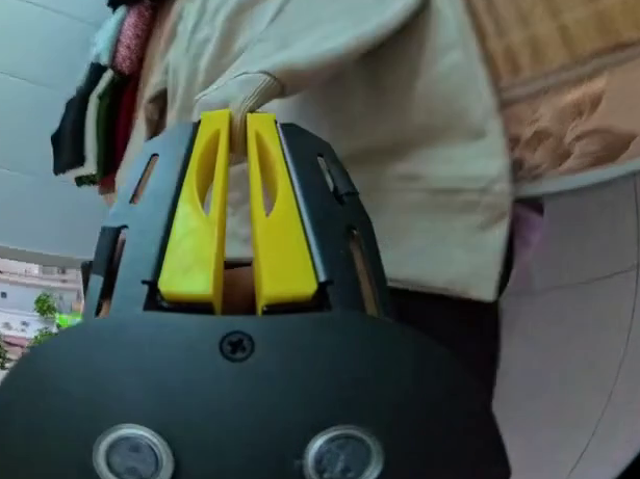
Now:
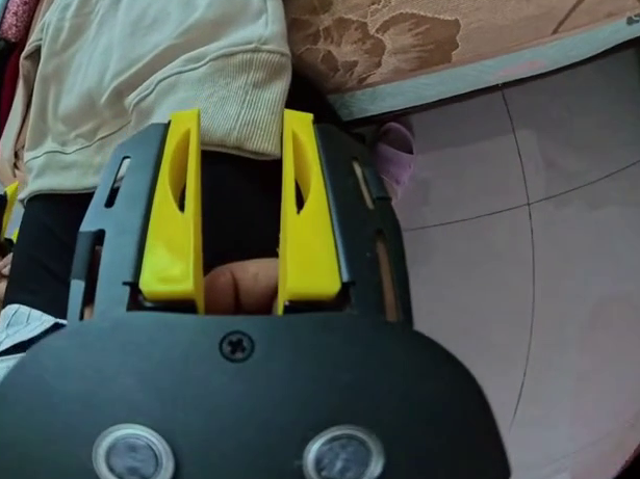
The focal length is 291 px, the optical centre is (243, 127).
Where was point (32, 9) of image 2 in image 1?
[144, 42]
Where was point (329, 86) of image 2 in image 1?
hidden
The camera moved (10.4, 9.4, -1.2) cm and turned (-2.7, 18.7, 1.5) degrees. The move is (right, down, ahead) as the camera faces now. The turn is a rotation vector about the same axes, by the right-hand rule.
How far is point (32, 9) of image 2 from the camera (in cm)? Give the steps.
In image 1: (144, 42)
Lens distortion: too large to triangulate
Estimated depth ≈ 100.8 cm
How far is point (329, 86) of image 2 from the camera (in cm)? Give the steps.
In image 1: hidden, so can't triangulate
Estimated depth ≈ 36.7 cm
